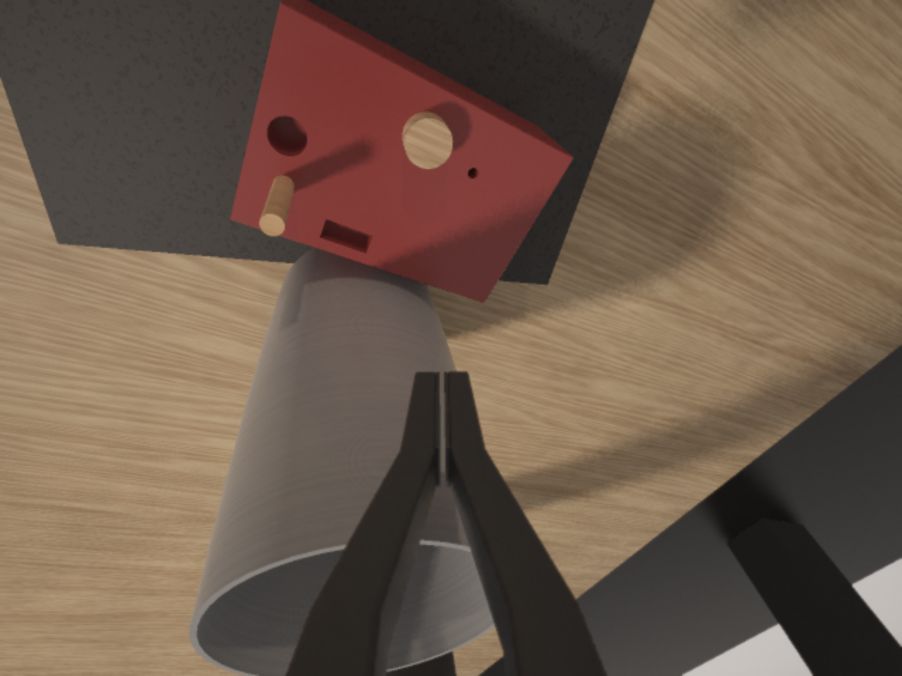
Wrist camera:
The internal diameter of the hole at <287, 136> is 1.5 centimeters.
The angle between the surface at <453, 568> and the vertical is 1 deg.
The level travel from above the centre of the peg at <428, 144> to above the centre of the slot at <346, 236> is 5.6 centimeters.
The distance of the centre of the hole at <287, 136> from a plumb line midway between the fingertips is 5.1 centimeters.
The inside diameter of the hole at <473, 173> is 0.5 centimeters.
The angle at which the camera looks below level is 50 deg.
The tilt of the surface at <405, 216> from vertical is 90 deg.
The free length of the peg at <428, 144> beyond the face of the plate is 1.0 centimeters.
